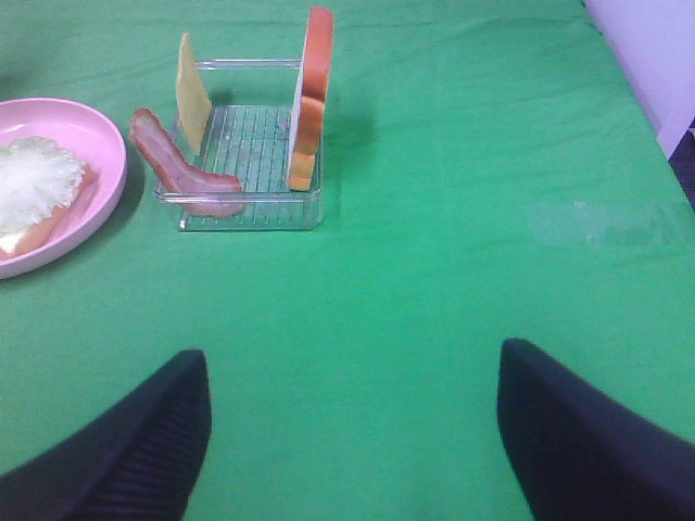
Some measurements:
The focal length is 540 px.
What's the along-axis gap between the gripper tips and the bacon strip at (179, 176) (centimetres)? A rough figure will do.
Looks like 34 cm.

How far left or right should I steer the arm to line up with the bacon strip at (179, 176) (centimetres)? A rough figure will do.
13 cm to the left.

